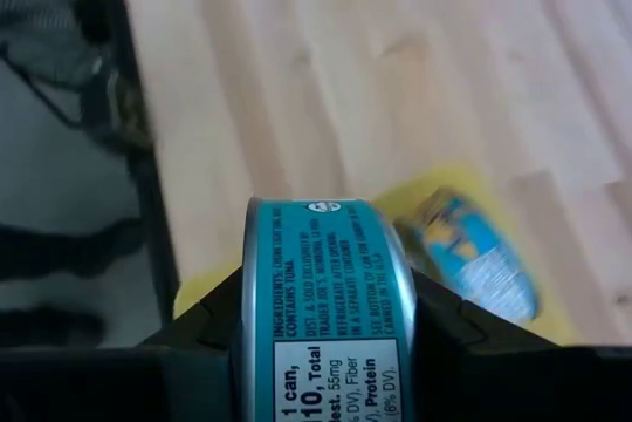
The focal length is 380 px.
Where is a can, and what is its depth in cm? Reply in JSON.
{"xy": [330, 298], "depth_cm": 7.1}
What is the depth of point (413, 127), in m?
0.28
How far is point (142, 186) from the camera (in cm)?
30.5
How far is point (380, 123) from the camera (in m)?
0.29
